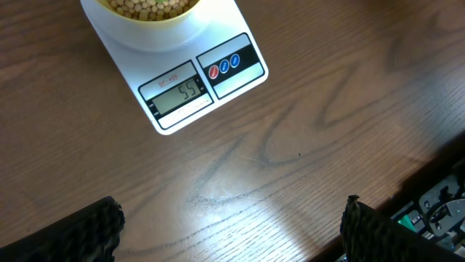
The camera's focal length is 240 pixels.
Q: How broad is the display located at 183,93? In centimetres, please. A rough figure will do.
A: 2
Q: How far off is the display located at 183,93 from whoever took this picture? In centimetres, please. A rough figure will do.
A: 27
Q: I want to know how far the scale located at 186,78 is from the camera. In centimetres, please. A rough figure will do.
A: 27
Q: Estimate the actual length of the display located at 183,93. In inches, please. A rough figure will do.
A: 2
